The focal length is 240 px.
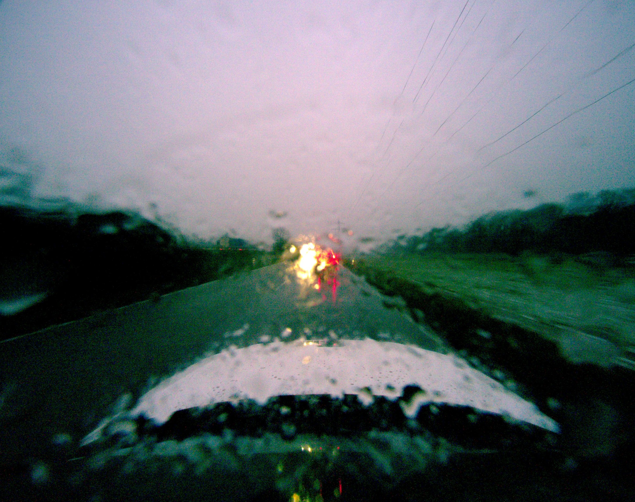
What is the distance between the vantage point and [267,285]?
35.1 feet

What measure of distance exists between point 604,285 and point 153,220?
4130 centimetres

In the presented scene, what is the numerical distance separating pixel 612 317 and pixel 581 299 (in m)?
5.93

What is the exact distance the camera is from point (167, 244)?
595 inches

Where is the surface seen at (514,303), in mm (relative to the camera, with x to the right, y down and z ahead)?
(14971, 4138, 18460)

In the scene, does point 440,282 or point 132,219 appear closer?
point 132,219

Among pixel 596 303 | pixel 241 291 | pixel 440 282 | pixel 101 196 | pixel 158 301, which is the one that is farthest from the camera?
pixel 440 282

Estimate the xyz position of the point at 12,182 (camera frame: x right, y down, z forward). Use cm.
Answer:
(-1350, -290, 1036)

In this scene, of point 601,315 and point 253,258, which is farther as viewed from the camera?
point 253,258

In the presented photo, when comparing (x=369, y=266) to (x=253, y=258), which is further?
(x=253, y=258)

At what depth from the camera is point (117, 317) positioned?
19.3 feet

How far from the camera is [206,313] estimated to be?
6.09 m

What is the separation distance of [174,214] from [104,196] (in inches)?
155

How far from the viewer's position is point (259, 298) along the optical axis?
7.97m

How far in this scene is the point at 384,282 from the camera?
34.0 feet

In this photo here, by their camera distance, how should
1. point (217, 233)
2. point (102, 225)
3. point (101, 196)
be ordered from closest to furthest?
1. point (102, 225)
2. point (101, 196)
3. point (217, 233)

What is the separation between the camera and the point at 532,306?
689 inches

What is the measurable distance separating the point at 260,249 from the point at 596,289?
3250 cm

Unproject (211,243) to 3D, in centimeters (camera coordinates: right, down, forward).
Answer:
(-3379, -193, 7237)

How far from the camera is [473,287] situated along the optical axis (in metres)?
25.9

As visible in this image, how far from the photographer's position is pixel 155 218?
14763 millimetres

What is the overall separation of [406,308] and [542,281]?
1293 inches

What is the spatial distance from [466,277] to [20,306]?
4077cm
